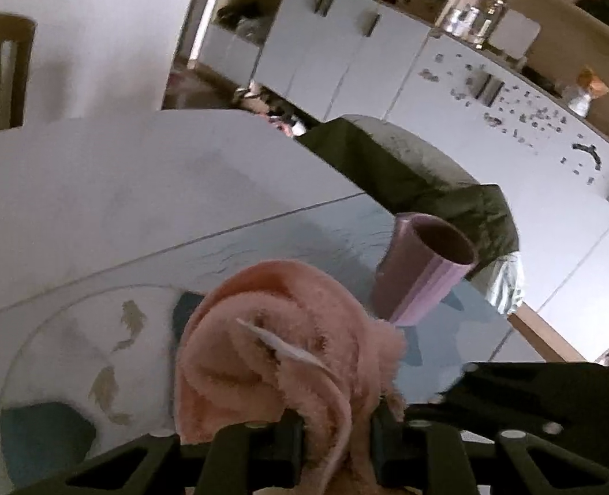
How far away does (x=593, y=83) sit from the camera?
1.618 m

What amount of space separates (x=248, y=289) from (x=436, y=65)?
2.143 metres

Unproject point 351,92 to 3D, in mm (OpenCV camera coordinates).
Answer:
(246, -873, 2301)

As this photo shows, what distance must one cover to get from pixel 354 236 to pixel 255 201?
0.132m

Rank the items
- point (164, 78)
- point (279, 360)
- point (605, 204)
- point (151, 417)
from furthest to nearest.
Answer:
point (605, 204), point (164, 78), point (151, 417), point (279, 360)

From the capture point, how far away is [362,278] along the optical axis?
484 millimetres

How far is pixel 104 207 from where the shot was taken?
423mm

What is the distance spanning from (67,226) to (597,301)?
2120 mm

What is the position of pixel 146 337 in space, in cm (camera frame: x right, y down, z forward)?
(-12.7, 6.8, 32.3)

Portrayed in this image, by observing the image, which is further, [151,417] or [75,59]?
[75,59]

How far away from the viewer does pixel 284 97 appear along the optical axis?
2.606 metres

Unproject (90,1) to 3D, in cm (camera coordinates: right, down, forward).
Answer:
(-61.4, -71.9, 98.1)

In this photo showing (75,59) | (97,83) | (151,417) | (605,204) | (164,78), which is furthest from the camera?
(605,204)

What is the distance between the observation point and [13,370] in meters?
0.254

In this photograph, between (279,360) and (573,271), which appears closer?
(279,360)

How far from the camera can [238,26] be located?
105.87 inches

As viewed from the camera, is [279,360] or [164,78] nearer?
[279,360]

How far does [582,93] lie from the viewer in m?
1.666

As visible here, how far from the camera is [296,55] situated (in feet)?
8.090

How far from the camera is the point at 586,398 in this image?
0.517 ft

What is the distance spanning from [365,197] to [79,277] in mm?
431

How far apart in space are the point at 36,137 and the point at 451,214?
2.225 ft

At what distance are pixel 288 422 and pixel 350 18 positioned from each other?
8.129 ft
